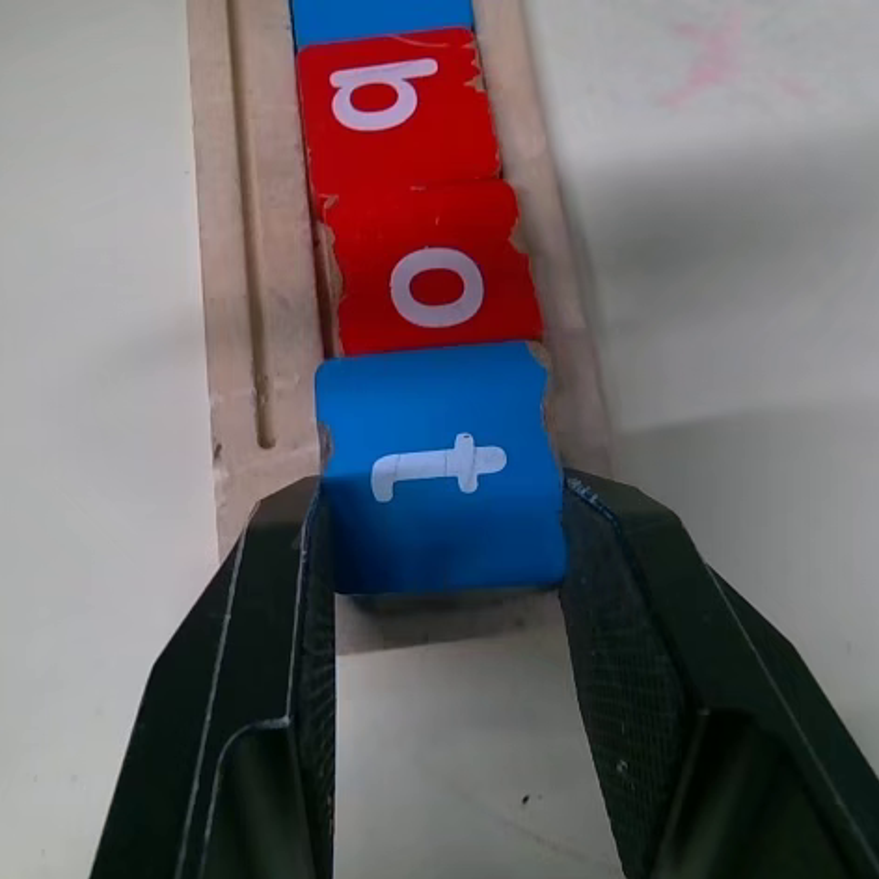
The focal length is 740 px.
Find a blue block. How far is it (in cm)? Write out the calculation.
Location: (444, 475)
Endpoints: (432, 350), (450, 590)
Span in the image = √((450 - 432)² + (590 - 350)²) = 241 px
Actual span ≈ 3.1 cm
Depth = focal length × actual span / span in the image = 740 × 3.1 / 241 = 9.5 cm
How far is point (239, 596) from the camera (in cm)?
6.9
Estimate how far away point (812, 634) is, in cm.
11.1
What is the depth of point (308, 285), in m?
0.124
